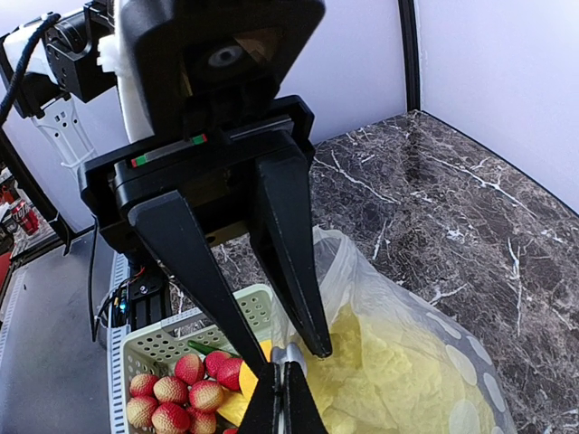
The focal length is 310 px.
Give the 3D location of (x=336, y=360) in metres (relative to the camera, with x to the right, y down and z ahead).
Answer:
(0.023, 0.058, 0.116)

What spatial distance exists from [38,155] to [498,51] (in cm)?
101.8

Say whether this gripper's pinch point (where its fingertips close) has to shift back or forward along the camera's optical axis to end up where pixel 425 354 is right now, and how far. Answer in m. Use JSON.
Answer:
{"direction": "forward", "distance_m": 0.027}

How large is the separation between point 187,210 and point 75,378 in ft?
1.647

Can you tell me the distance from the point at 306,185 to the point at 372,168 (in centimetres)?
53.2

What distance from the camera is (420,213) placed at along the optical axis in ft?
1.609

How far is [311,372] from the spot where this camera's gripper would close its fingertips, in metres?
0.025

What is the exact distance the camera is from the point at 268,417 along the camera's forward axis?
0.063 m

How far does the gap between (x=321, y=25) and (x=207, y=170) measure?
0.666m

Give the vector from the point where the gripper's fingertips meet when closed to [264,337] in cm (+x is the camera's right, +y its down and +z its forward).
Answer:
(-2.2, 10.6, 29.5)

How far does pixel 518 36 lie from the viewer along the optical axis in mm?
387

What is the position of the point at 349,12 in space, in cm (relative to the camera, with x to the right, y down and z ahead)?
(16.1, -48.4, 60.8)

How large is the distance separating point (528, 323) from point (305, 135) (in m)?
0.395

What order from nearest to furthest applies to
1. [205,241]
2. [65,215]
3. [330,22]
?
[205,241]
[330,22]
[65,215]

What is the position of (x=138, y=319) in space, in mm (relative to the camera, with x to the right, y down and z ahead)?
(-235, 168, 457)

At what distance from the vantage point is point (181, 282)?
0.098 meters

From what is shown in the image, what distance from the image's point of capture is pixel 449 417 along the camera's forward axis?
0.100m

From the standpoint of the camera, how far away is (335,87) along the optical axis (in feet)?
2.324

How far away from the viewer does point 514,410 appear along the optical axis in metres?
0.234

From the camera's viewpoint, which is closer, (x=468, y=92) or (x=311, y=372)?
(x=311, y=372)

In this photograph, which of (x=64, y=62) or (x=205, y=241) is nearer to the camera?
(x=205, y=241)

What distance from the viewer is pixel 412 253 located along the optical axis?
43.7 cm

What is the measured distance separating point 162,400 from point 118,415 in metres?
0.151

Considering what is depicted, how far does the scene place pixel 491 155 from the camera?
1.816 feet

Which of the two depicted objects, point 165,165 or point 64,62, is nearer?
point 165,165

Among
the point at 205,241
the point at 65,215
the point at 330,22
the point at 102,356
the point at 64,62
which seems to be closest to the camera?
the point at 205,241

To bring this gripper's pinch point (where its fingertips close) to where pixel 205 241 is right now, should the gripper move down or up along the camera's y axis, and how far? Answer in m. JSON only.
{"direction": "up", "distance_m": 0.044}
